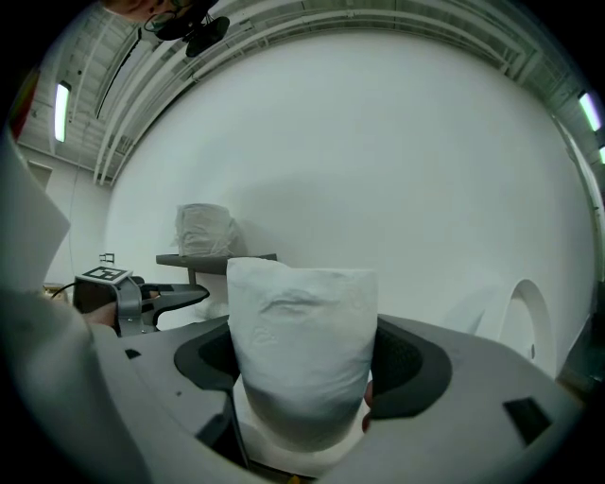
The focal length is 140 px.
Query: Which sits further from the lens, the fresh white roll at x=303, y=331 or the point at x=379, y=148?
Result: The point at x=379, y=148.
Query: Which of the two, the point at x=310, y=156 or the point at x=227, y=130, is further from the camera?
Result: The point at x=227, y=130.
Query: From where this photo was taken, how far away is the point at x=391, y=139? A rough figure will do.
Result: Around 23 centimetres.
